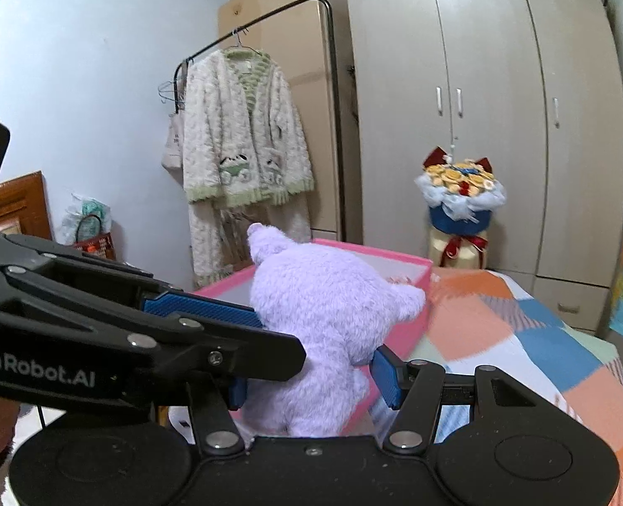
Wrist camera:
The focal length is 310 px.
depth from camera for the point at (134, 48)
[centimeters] Maybe 119.0 cm.
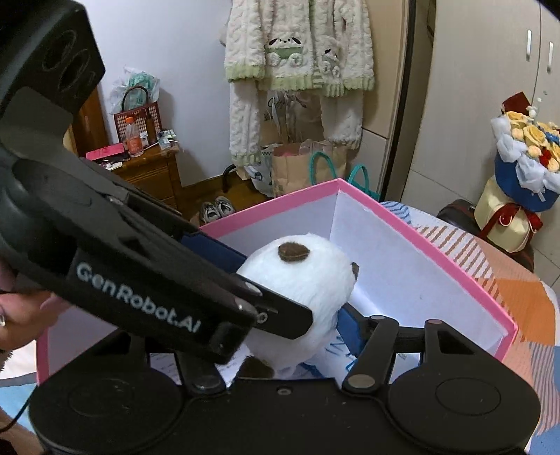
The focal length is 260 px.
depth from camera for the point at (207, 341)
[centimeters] Maybe 6.5 cm.
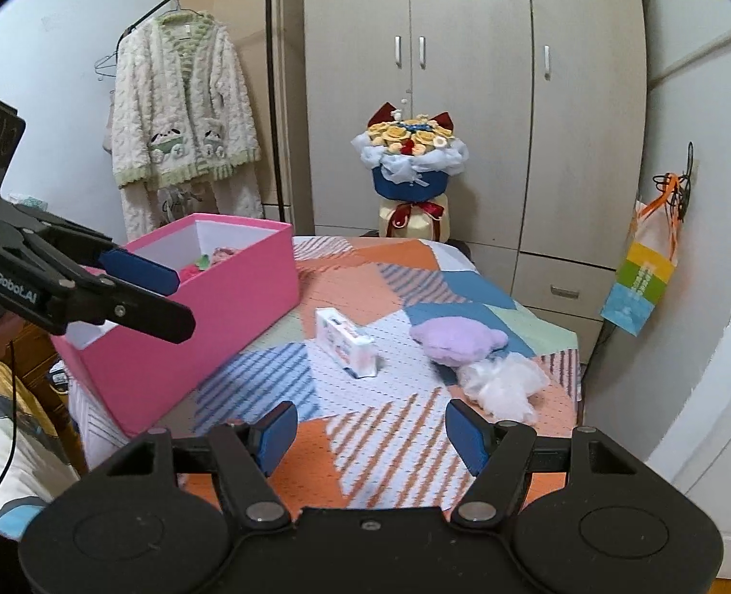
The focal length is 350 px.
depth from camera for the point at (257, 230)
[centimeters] Maybe 45.5 cm.
